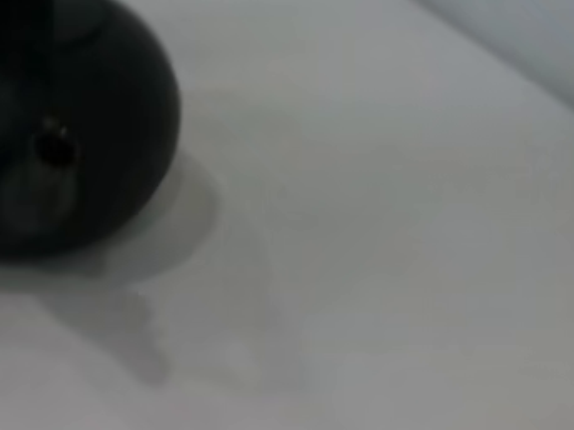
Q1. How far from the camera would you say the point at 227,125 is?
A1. Around 0.485 meters

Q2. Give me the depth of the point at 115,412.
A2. Around 0.324 meters

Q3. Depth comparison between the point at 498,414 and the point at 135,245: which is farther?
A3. The point at 135,245

